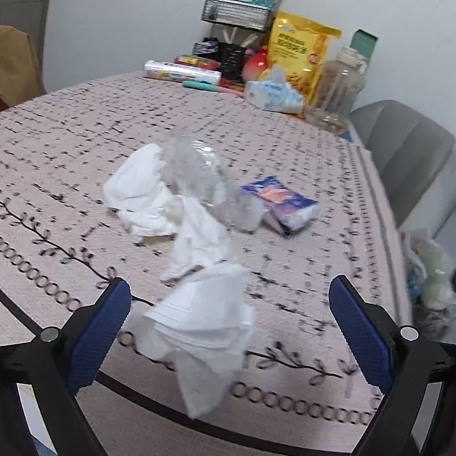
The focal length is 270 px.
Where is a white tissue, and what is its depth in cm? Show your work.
Pixel: (147, 207)
Edges: (110, 207), (167, 186)
Size in the image = sqrt((167 - 110)^2 + (207 - 186)^2) = 61 px
Physical size ≈ 5.2 cm
Depth = focal length * physical size / size in the image = 270 * 5.2 / 61 = 23.0 cm
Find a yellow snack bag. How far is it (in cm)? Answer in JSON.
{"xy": [297, 48], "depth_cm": 69.3}
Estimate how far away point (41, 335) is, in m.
0.06
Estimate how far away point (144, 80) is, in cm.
60.9
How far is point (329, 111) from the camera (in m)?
0.62
